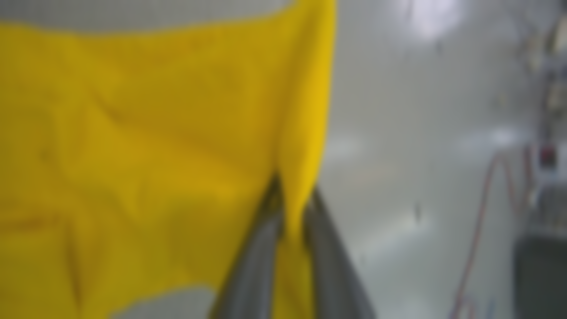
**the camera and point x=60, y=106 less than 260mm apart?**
Yes.

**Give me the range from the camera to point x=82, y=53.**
119mm.

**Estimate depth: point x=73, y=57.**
118mm.

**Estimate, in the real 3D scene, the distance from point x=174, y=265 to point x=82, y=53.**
134mm.

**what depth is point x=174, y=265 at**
127mm.

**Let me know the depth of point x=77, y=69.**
118mm.

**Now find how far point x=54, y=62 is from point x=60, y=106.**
30mm.

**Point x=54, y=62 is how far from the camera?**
116mm.

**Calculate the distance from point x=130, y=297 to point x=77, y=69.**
137mm.

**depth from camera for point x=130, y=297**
127mm.

